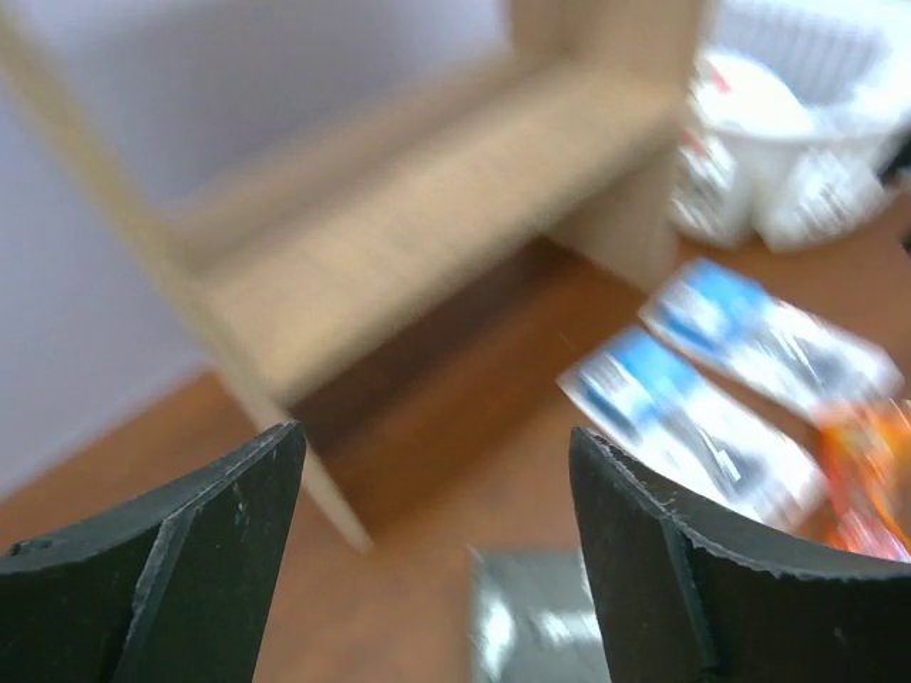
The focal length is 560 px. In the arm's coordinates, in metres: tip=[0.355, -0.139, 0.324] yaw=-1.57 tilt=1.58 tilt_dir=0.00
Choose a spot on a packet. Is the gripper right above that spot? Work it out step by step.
Packet: at (641, 392)
Where the gripper would land: (513, 665)
Gap right in the picture ≈ 0.124 m
Gap up in the picture ≈ 0.214 m
Picture right, in the arm's axes = (cos(yaw), sin(yaw)) = (cos(-1.57), sin(-1.57)) = (0.001, -1.000)
Picture up, in the arm's axes = (-sin(yaw), cos(yaw)) = (1.000, 0.001)
Move = gap right × picture right + gap up × picture up = 0.124 × (0.001, -1.000) + 0.214 × (1.000, 0.001) = (0.214, -0.124) m
Goal = tip + move = (0.355, -0.139) + (0.214, -0.124) = (0.569, -0.263) m
Distance to move = √(0.214² + (-0.124)²) = 0.247 m
Lined up (within 0.02 m)? 0.247 ≥ 0.02, so no
